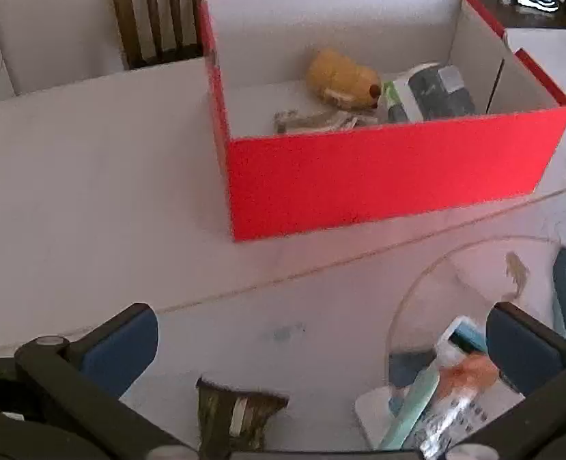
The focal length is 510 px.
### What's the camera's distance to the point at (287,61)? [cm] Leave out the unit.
48.4

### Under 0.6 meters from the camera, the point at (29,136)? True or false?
True.

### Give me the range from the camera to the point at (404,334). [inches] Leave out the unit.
13.2

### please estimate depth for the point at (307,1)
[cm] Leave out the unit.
43.6

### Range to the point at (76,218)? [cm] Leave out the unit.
39.2

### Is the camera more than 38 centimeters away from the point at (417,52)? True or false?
True.

